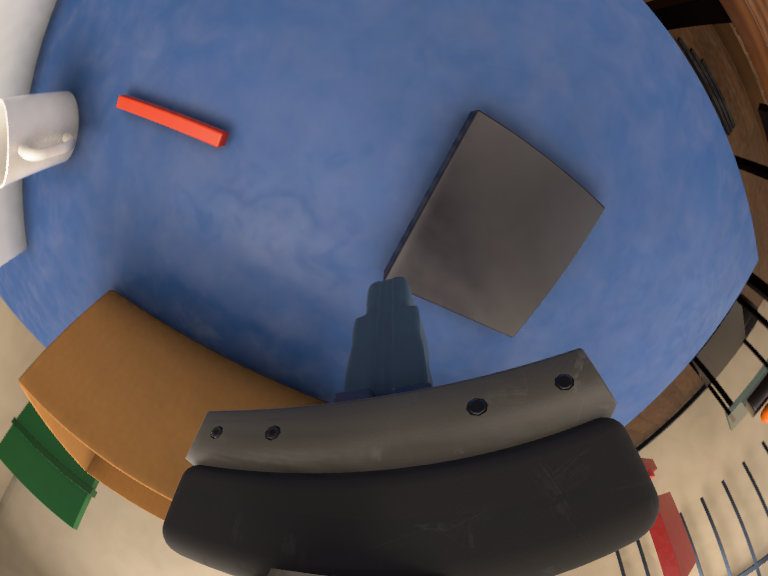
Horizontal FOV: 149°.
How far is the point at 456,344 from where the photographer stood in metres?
0.271

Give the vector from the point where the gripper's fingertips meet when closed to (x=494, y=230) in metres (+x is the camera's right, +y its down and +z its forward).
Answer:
(0.074, -0.045, 0.042)

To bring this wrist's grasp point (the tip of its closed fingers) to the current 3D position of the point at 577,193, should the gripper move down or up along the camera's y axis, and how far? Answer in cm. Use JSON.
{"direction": "up", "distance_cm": 7.4}

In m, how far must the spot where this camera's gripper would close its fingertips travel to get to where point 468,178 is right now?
0.095

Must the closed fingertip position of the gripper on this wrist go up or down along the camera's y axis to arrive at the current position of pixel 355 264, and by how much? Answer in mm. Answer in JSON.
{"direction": "up", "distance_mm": 22}

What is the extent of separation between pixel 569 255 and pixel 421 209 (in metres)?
0.127

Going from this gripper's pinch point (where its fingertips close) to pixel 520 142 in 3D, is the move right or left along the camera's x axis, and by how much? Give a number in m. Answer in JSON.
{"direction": "right", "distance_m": 0.086}

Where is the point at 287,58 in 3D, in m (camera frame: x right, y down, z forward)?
(-0.067, -0.159, 0.153)

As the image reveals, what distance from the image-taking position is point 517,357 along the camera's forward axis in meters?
0.280

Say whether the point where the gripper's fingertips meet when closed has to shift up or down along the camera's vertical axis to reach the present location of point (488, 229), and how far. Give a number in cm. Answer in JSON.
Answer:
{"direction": "up", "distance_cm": 4.5}

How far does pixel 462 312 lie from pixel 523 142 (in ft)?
0.450

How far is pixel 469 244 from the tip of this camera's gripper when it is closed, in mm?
82

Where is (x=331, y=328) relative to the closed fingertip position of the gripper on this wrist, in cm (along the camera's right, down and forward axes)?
(-5.2, 3.3, 10.9)

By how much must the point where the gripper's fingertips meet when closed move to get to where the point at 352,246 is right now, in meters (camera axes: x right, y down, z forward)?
(-0.028, -0.036, 0.070)

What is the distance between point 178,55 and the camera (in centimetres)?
14.0

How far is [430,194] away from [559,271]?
0.124m

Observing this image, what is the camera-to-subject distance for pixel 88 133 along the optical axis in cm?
15.9

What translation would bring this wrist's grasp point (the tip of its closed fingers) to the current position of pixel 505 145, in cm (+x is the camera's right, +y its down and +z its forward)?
(7.5, -9.7, 1.2)

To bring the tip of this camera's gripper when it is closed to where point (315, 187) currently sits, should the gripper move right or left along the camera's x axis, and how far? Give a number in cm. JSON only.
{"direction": "left", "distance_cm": 5.4}

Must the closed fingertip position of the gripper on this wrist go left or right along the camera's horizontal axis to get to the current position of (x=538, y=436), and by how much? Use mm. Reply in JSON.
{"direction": "right", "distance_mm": 26}
